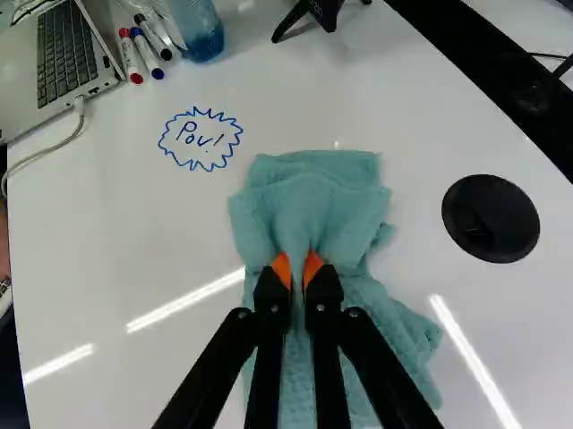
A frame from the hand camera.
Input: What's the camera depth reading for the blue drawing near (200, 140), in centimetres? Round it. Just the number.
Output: 27
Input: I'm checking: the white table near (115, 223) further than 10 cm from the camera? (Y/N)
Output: Y
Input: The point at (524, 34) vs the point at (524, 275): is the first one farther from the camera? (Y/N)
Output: Y
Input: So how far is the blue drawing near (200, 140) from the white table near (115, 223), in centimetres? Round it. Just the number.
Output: 14
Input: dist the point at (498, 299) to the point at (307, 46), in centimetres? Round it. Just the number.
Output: 37
